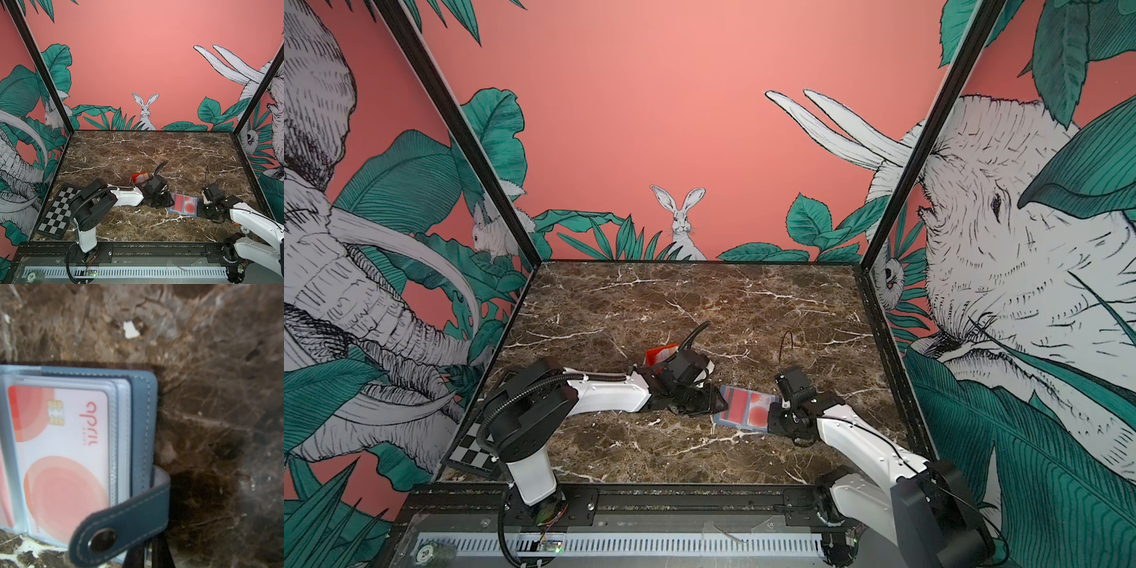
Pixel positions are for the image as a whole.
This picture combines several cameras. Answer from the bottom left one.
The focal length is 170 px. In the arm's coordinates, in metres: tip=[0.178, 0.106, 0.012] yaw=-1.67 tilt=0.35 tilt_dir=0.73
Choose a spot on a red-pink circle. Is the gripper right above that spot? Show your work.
Red-pink circle: at (63, 466)
Spot straight below the gripper: (147, 530)
Offset right in the picture ~ -0.041 m
Offset up in the picture ~ 0.038 m
Picture right, in the arm's axes = (cos(yaw), sin(yaw)) = (cos(-1.67), sin(-1.67)) = (-0.099, -0.995)
Picture up, in the arm's axes = (-sin(yaw), cos(yaw)) = (0.995, -0.099)
Move = offset right * picture right + offset up * picture up = -0.041 * (-0.099, -0.995) + 0.038 * (0.995, -0.099) = (0.042, 0.037) m
Goal = tip + move = (0.178, 0.106) + (0.042, 0.037) = (0.220, 0.143) m
Distance to move = sqrt(0.042**2 + 0.037**2) = 0.056 m
Lined up (within 0.02 m)? 0.056 >= 0.02, so no
